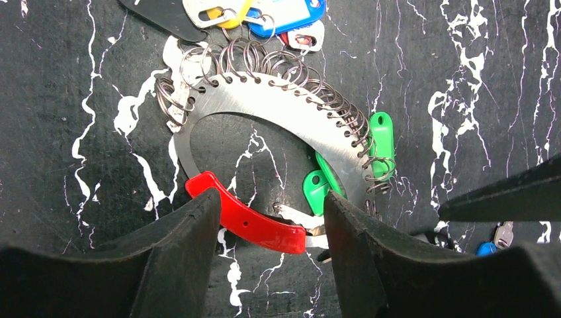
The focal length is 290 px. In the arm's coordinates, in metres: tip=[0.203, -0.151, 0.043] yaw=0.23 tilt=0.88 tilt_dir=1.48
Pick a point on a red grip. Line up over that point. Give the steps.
Red grip: at (281, 238)
Spot straight below the gripper: (254, 188)
Offset right in the image: about 0.013 m
Offset up in the image: about -0.030 m
Image right, in the arm's axes = (cos(yaw), sin(yaw)) = (cos(0.23), sin(0.23)) = (0.974, 0.228)
Image up, in the arm's axes = (-sin(yaw), cos(yaw)) = (-0.228, 0.974)
Move = offset right * image right + offset up * image up = 0.013 * (0.974, 0.228) + (-0.030) * (-0.228, 0.974) = (0.020, -0.026) m
Goal = tip + move = (0.203, -0.151) + (0.020, -0.026) = (0.223, -0.177) m
Distance to move = sqrt(0.020^2 + (-0.026)^2) = 0.033 m
Lined up before moving (within 0.02 m)? 0.033 >= 0.02, so no
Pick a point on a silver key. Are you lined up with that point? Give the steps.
Silver key: at (503, 238)
Spot straight below the gripper: (254, 188)
Offset right in the image: about 0.237 m
Offset up in the image: about -0.060 m
Image right, in the arm's axes = (cos(yaw), sin(yaw)) = (cos(0.23), sin(0.23)) = (0.974, 0.228)
Image up, in the arm's axes = (-sin(yaw), cos(yaw)) = (-0.228, 0.974)
Move = offset right * image right + offset up * image up = 0.237 * (0.974, 0.228) + (-0.060) * (-0.228, 0.974) = (0.245, -0.004) m
Goal = tip + move = (0.203, -0.151) + (0.245, -0.004) = (0.448, -0.155) m
Distance to move = sqrt(0.245^2 + (-0.004)^2) = 0.245 m
Lined up (within 0.02 m)? 0.245 >= 0.02, so no
